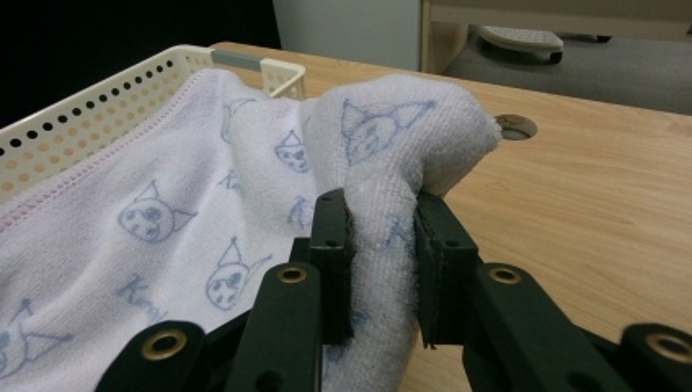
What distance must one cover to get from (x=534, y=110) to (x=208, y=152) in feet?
1.215

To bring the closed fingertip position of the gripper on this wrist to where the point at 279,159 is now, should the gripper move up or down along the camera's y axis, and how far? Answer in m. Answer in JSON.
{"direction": "up", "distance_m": 0.020}

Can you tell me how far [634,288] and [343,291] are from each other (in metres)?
0.255

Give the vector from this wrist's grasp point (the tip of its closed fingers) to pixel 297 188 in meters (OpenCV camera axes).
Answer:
(-0.025, -0.009, 0.006)

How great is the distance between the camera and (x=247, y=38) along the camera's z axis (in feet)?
4.517

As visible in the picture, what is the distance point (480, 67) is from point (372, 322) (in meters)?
1.834

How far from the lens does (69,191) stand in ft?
0.440

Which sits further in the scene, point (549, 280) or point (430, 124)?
point (549, 280)

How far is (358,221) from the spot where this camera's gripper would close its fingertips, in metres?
0.024

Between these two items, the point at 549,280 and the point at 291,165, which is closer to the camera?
the point at 291,165

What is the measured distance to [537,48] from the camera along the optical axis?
1.608m

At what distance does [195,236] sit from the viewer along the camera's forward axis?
0.409 ft

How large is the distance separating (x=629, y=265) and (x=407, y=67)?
138.3 centimetres

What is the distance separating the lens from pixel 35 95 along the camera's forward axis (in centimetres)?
90.1

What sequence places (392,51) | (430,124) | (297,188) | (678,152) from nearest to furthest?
(430,124), (297,188), (678,152), (392,51)

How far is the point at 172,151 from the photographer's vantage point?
16.1 cm

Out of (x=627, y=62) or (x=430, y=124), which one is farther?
(x=627, y=62)

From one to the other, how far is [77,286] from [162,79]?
38.8 cm

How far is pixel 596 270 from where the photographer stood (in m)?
0.248

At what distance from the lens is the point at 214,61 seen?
411 mm

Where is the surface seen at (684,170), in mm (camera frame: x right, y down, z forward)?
(296, -22, 307)

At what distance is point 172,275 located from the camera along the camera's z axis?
0.374 feet

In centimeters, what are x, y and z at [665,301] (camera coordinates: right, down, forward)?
(20.6, 6.8, 22.8)

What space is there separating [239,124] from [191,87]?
0.051m

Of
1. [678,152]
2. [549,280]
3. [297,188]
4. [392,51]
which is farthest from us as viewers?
[392,51]

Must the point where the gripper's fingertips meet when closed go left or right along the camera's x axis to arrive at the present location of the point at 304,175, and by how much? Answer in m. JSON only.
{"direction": "left", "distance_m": 0.023}

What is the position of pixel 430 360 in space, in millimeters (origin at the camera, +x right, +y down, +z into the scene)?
(50, 98, 211)
